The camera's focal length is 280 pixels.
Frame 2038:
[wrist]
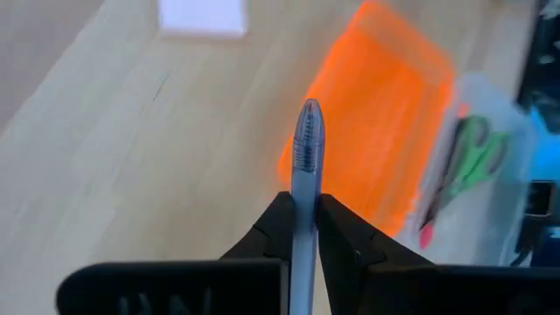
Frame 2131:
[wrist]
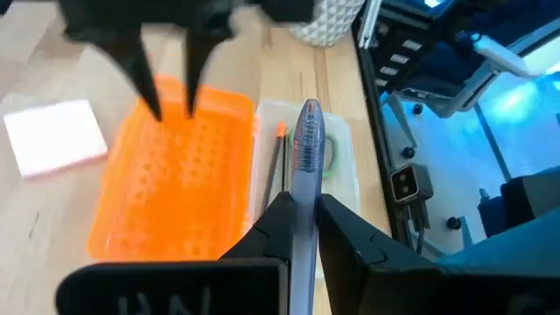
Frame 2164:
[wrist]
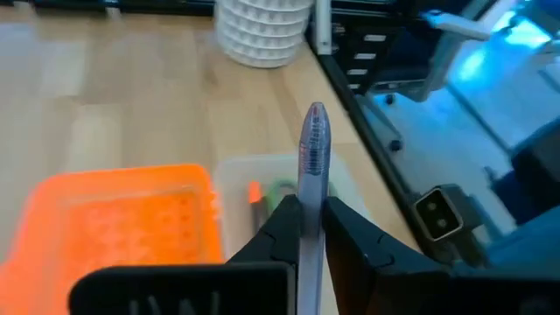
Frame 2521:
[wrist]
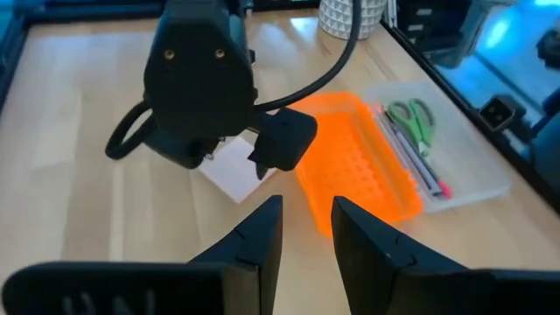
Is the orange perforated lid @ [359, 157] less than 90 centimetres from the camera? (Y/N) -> Y
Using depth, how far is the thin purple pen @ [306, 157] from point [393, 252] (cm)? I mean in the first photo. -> The thin purple pen @ [306, 157] and point [393, 252] are 4.2 centimetres apart.
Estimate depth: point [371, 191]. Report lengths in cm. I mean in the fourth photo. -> From the lens, point [371, 191] is about 37.7 centimetres away.
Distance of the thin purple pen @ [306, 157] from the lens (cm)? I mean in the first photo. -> The thin purple pen @ [306, 157] appears at a camera distance of 9.4 centimetres.
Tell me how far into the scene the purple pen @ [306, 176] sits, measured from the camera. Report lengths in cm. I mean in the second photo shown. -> The purple pen @ [306, 176] is at a depth of 9.8 centimetres.
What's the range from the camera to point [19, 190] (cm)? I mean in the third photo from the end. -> Along the camera's viewing axis, point [19, 190] is 27.0 centimetres out.
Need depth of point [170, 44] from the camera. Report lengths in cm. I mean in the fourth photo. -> Point [170, 44] appears at a camera distance of 13.8 centimetres.
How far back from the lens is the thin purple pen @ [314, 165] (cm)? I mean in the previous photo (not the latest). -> The thin purple pen @ [314, 165] appears at a camera distance of 9.8 centimetres.
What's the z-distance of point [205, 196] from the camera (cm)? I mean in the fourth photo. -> Point [205, 196] has a depth from the camera of 35.5 centimetres.
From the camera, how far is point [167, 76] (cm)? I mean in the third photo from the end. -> Relative to the camera, point [167, 76] sits at a depth of 38.6 centimetres.
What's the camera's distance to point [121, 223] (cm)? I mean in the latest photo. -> Point [121, 223] is at a depth of 32.5 centimetres.
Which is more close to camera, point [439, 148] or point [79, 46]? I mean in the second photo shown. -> Comparing point [439, 148] with point [79, 46], the nearer to the camera is point [79, 46].
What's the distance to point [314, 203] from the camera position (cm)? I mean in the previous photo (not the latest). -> The image puts point [314, 203] at a depth of 9.8 centimetres.
